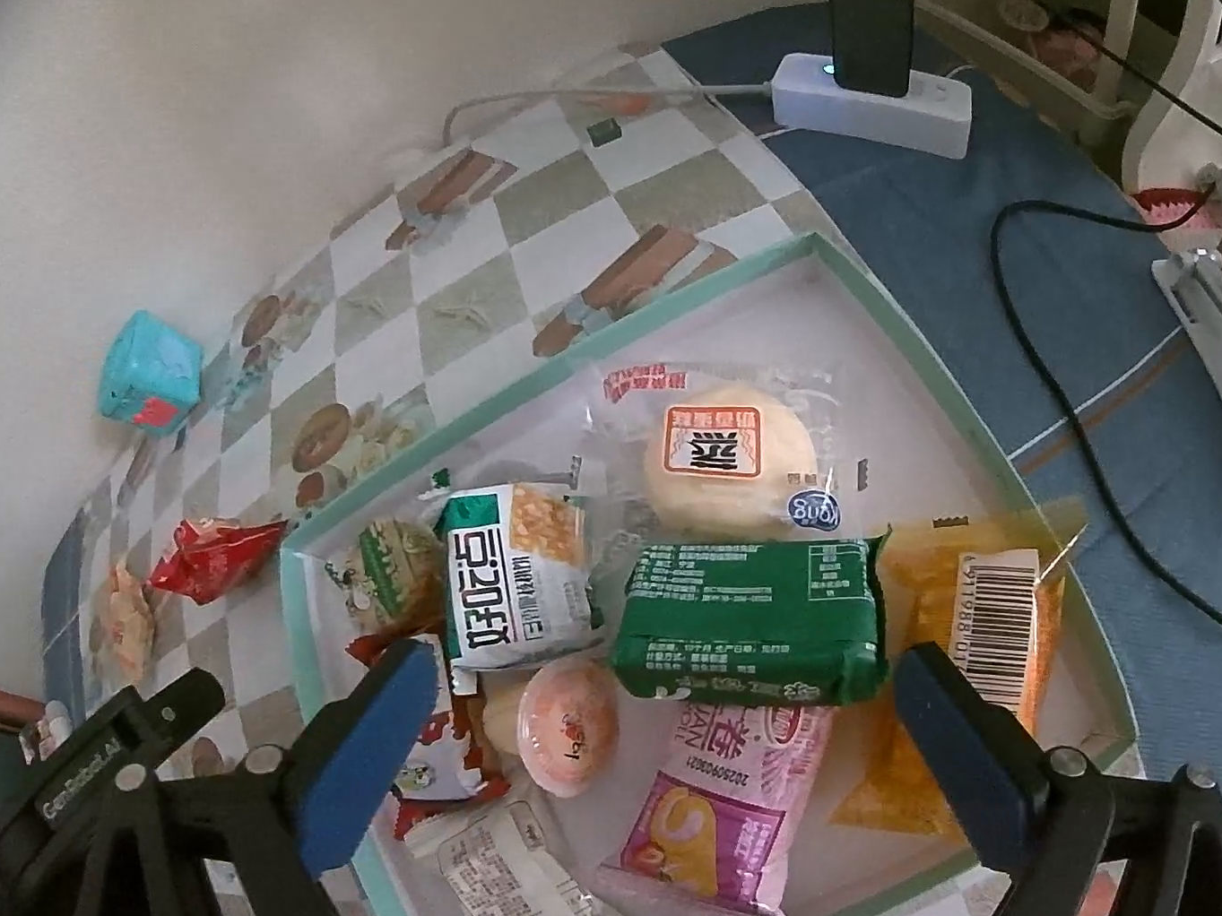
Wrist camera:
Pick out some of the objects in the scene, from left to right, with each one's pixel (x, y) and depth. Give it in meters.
red candy wrapper: [206, 558]; 0.212 m
red candy wrapper: [451, 764]; 0.175 m
white green snack bag: [517, 594]; 0.179 m
round jelly cup: [567, 726]; 0.169 m
green snack package: [777, 622]; 0.140 m
white power strip: [934, 116]; 0.221 m
orange snack package: [989, 591]; 0.130 m

